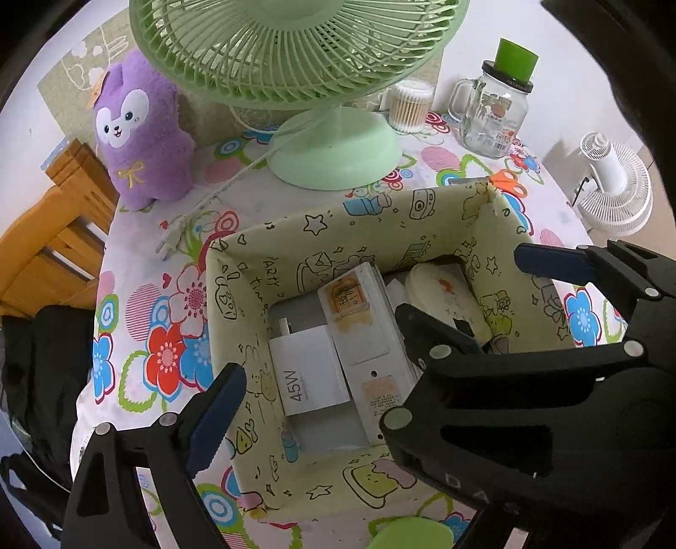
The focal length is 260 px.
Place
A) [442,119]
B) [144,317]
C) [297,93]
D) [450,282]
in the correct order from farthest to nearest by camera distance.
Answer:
1. [442,119]
2. [144,317]
3. [450,282]
4. [297,93]

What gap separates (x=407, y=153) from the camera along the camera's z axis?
11.57 inches

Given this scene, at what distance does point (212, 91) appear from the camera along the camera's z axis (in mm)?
129

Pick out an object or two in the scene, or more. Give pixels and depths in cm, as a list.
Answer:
- storage box (338,219): 14.1 cm

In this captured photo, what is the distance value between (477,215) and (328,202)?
15.6cm

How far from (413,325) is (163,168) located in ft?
1.042

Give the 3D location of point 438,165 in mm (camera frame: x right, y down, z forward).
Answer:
(126, -166, 287)

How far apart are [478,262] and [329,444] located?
0.182m

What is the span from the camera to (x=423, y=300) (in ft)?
0.565

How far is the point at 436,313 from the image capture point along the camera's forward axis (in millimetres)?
167

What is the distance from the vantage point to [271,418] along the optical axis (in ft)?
0.443

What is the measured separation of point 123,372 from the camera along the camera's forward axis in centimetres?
19.6

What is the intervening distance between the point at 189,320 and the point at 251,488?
17.8cm

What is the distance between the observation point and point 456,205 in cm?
14.9

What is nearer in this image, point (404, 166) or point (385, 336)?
point (385, 336)

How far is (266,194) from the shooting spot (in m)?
0.271

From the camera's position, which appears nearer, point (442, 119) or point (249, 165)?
point (249, 165)

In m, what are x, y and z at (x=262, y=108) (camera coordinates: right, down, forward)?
(-0.062, -0.149, 0.161)
